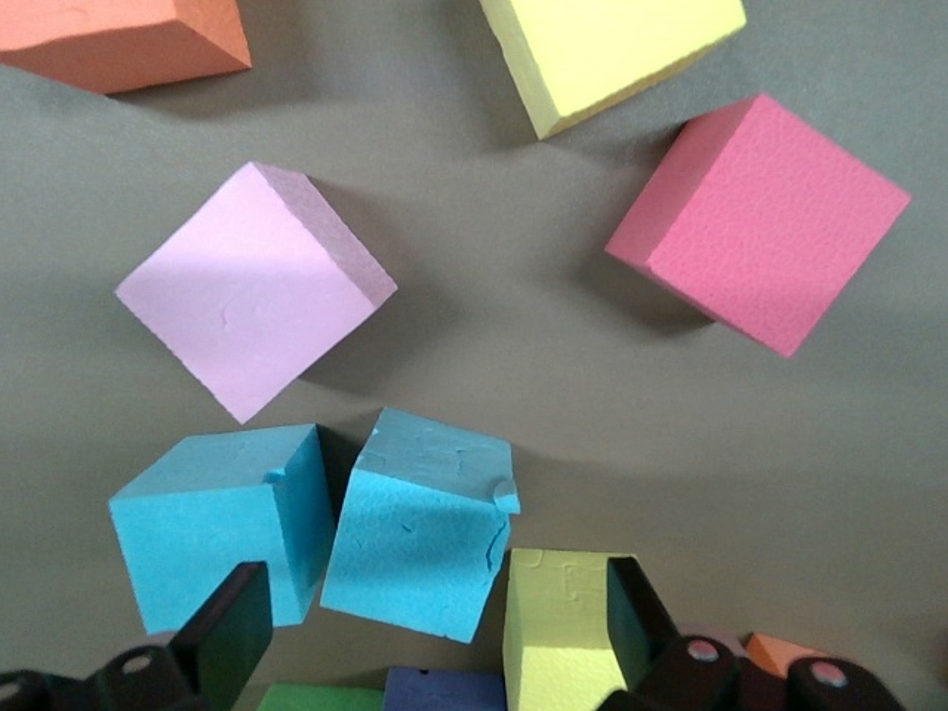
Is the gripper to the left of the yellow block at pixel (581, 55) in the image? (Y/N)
Y
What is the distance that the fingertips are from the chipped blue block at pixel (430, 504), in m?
0.038 metres
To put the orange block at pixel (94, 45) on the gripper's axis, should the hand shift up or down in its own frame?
up
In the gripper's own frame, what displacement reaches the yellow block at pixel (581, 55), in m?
0.041 metres right, 0.146 metres up, 0.017 metres forward
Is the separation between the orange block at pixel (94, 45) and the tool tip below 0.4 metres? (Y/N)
Y
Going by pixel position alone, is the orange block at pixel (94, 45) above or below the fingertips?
above
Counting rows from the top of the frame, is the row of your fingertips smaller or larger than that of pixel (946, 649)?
smaller
